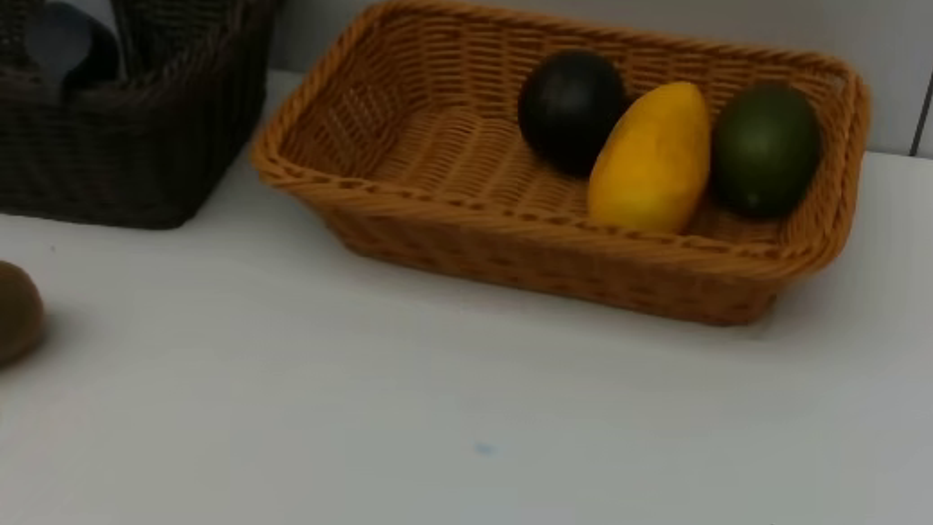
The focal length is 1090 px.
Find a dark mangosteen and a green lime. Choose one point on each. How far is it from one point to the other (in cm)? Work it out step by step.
Dark mangosteen: pixel (574, 108), depth ~ 59.9 cm
Green lime: pixel (766, 146), depth ~ 57.5 cm
Difference in the image plane ~ 10.4 cm
Depth difference = 59.9 - 57.5 = 2.4 cm
Straight-line distance = sqrt(difference in the image plane**2 + depth difference**2) = sqrt(10.4**2 + 2.4**2) = 10.7 cm
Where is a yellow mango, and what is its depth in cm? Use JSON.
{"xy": [651, 157], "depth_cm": 55.3}
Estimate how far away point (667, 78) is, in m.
0.635
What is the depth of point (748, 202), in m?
0.592
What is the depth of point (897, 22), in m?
0.607
